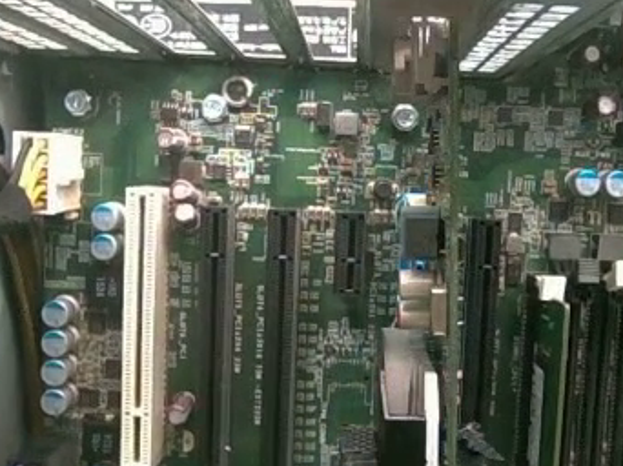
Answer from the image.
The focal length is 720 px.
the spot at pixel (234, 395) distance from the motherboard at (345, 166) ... 80 mm
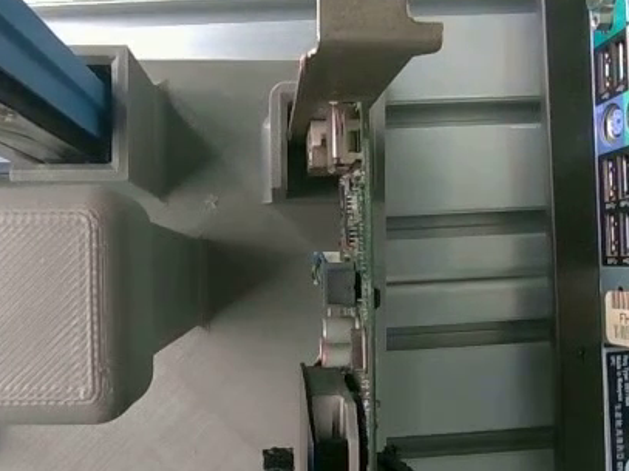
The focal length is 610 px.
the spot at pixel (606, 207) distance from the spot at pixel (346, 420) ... 121 mm
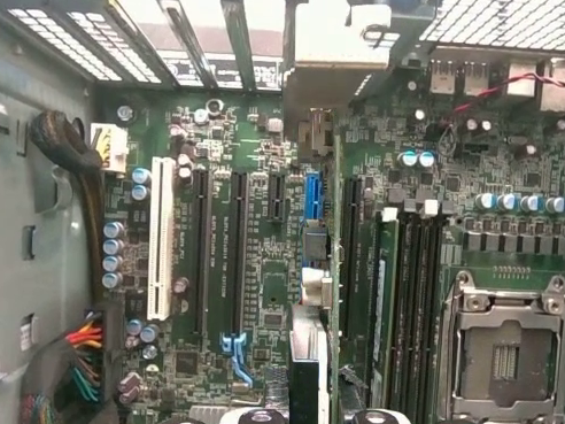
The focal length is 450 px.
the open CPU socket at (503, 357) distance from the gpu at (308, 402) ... 183 mm
